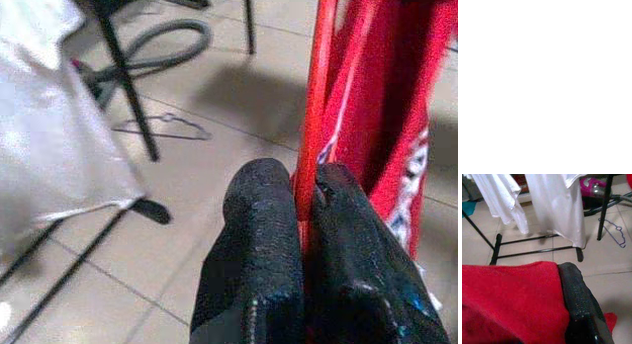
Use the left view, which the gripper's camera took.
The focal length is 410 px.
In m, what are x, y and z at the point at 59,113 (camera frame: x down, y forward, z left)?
(-0.114, 0.815, 0.329)

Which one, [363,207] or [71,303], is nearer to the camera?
[363,207]

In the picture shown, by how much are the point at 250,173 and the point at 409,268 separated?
3.5cm

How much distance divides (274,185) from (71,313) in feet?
3.268

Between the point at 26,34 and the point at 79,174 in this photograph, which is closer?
the point at 26,34

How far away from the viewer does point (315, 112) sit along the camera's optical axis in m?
0.073

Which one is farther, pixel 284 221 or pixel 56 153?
pixel 56 153

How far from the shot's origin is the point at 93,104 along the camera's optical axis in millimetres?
839

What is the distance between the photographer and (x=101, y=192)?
102.5 centimetres

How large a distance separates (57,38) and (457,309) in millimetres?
920

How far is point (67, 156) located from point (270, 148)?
0.527m

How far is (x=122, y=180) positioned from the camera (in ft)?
3.281

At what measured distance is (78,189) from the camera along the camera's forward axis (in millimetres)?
991

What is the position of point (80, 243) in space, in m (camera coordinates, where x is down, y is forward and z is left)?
(0.176, 1.059, 0.368)

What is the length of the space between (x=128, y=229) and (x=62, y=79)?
0.441 meters

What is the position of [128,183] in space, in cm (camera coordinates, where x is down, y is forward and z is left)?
(2.7, 101.3, 24.3)

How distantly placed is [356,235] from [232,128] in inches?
45.74

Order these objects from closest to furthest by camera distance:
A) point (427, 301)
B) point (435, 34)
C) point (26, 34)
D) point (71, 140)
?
point (427, 301), point (435, 34), point (26, 34), point (71, 140)

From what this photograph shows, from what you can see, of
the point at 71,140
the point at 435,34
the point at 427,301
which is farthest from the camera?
the point at 71,140

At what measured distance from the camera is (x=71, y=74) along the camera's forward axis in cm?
76.6

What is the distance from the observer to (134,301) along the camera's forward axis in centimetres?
94.8

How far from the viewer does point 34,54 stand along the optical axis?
2.173 feet

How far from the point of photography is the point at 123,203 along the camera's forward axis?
1.061 meters
